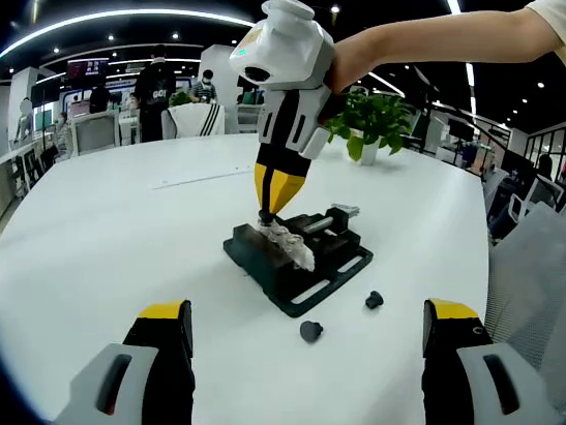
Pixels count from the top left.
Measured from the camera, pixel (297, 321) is 18.3 centimetres away.
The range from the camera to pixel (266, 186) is 22.3 centimetres.
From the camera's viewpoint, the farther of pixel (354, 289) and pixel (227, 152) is pixel (227, 152).
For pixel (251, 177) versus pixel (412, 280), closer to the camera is pixel (412, 280).
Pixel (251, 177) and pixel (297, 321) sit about 39.5 centimetres from each other.
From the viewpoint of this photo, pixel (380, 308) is 19.7 centimetres away.
